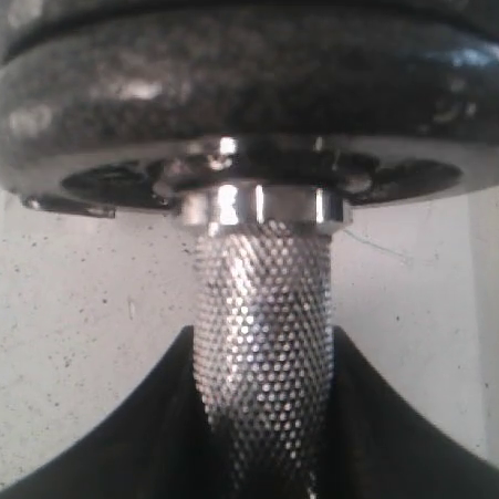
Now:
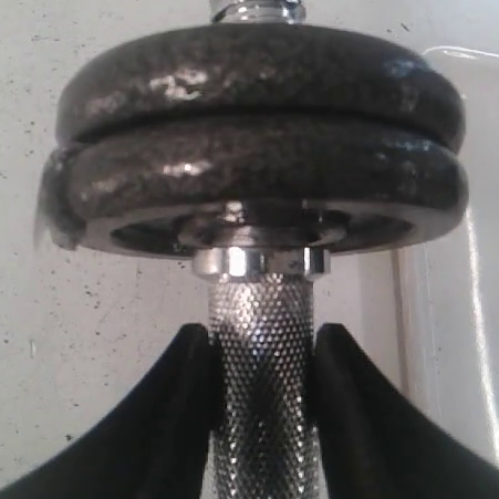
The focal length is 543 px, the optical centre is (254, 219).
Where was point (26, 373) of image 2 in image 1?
[120, 337]
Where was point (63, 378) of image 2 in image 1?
[157, 343]
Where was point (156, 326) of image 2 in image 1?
hidden
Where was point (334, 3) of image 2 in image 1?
out of view
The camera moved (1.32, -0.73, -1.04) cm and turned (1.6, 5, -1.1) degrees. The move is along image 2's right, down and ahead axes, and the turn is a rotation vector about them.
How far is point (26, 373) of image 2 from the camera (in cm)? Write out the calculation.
Same point in image 1: (120, 337)
Lens distortion: small
With the camera's turn undone = (120, 337) rotated by (-1.6, -5, 1.1) degrees = (65, 353)
Parallax in x = 65 - 26 = 39 px
Pixels from centre = 65 - 254 = -189 px
Depth = (focal length * move right - pixels from centre * move ahead) / parallax = (543 * 1.32 - (-189) * (-1.04)) / 39 = (716.76 - 196.56) / 39 = 520.2 / 39 = 13.3 cm
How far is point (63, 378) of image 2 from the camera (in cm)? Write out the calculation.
Same point in image 1: (157, 343)
Lens distortion: small
With the camera's turn undone = (157, 343) rotated by (-1.6, -5, 1.1) degrees = (104, 359)
Parallax in x = 104 - 63 = 41 px
Pixels from centre = 104 - 254 = -150 px
Depth = (focal length * move right - pixels from centre * move ahead) / parallax = (543 * 1.32 - (-150) * (-1.04)) / 41 = (716.76 - 156) / 41 = 560.76 / 41 = 13.7 cm
